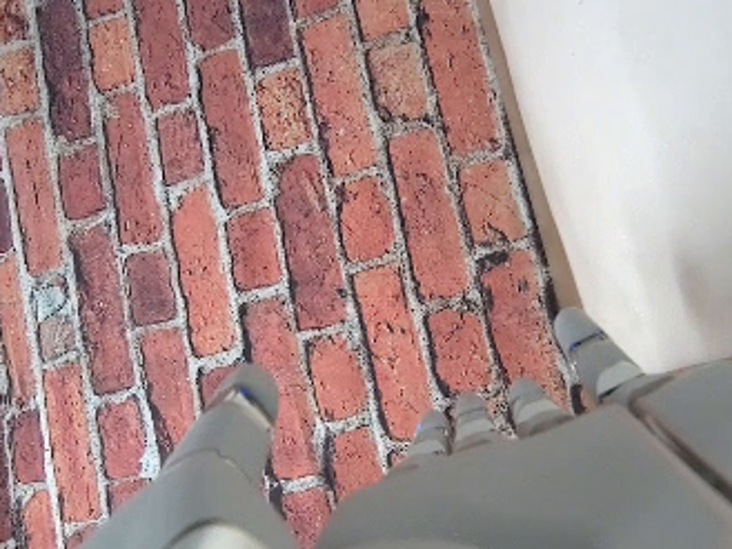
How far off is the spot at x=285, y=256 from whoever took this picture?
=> 57.7 centimeters.
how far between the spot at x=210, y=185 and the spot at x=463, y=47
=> 32.7 centimeters.
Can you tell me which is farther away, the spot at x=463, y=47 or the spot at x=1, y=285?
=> The spot at x=1, y=285.
